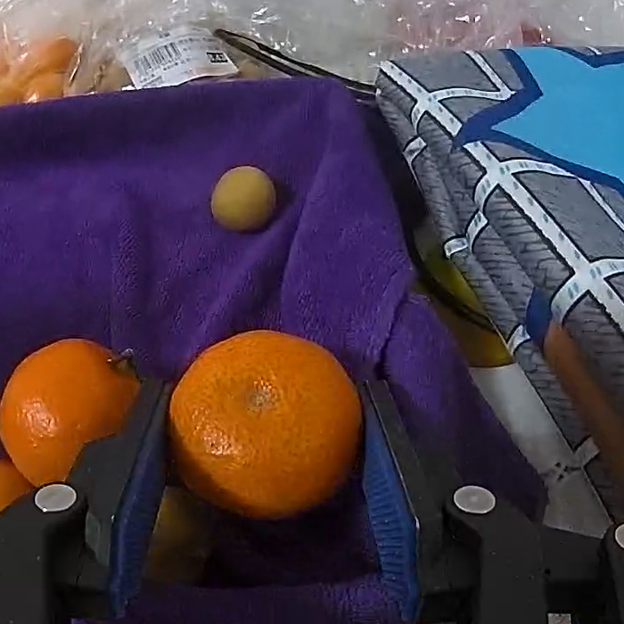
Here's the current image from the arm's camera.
Does reaching the small yellow fruit at (243, 198) with the camera take a longer move than reaching the mandarin at (264, 421)? Answer: yes
Would the small yellow fruit at (243, 198) take up more of the picture if it were relocated to the mandarin at (264, 421)'s position? Answer: yes
